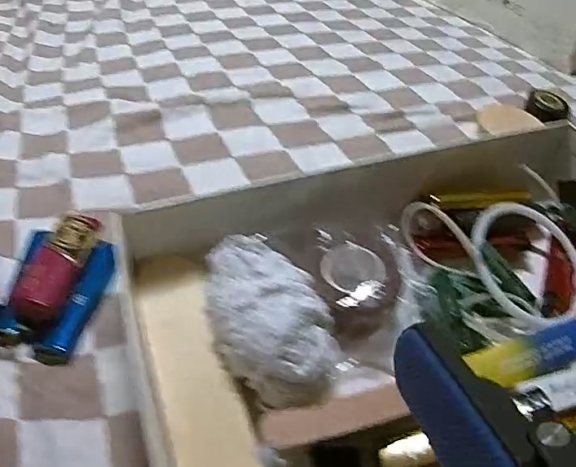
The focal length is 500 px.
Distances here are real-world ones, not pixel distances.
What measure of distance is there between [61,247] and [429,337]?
0.207 meters

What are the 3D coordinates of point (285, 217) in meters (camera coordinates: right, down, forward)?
(-0.001, -0.008, 0.250)

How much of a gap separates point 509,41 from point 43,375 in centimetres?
65.5

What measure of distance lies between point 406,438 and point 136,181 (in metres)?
0.238

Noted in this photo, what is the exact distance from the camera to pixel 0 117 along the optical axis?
1.208ft

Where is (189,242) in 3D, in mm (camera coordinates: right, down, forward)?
(-47, 5, 238)

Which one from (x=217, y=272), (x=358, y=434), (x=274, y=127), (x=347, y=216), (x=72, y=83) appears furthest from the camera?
(x=72, y=83)

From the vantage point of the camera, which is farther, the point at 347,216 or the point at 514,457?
the point at 347,216

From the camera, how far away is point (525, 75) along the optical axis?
0.507 m

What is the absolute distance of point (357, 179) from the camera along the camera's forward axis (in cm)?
25.7

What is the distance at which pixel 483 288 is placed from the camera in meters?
0.250

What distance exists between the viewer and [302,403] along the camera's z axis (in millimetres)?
192

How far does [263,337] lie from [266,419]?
1.28 inches

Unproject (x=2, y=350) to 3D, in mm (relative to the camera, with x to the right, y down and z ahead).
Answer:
(-134, 60, 208)

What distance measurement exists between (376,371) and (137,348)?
0.367ft

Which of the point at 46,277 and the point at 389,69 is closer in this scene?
the point at 46,277

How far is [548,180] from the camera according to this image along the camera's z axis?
0.319m

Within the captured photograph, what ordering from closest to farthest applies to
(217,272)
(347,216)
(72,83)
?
1. (217,272)
2. (347,216)
3. (72,83)

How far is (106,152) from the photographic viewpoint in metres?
0.350

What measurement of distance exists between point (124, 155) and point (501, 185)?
264 millimetres

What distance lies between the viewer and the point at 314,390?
0.629 feet

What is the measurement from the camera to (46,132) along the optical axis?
0.364m

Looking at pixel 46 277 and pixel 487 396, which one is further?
pixel 46 277
